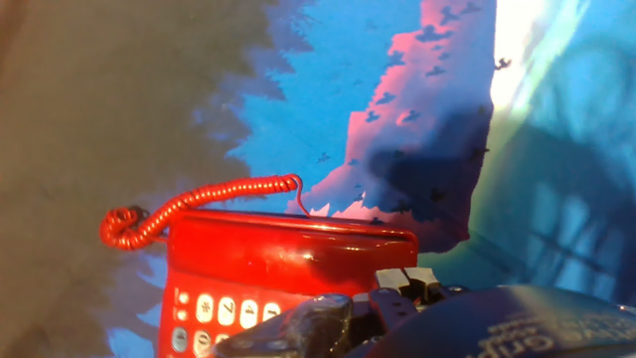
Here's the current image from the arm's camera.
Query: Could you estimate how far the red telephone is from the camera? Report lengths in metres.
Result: approximately 0.364 metres
